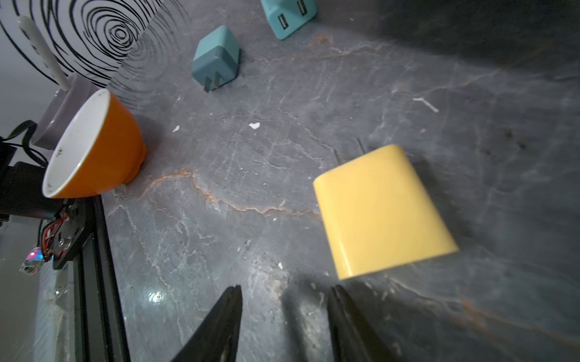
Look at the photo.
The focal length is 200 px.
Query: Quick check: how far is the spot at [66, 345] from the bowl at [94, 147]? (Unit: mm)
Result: Just about 177 millimeters.
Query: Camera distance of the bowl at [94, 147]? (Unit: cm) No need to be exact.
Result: Approximately 18 centimeters.
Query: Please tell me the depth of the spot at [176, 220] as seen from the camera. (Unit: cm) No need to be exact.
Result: The depth is 18 centimeters.
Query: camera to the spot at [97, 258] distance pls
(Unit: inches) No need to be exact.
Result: Maybe 9 inches.
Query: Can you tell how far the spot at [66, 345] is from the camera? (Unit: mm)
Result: About 191 millimeters.
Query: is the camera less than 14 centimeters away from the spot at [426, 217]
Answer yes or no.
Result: yes
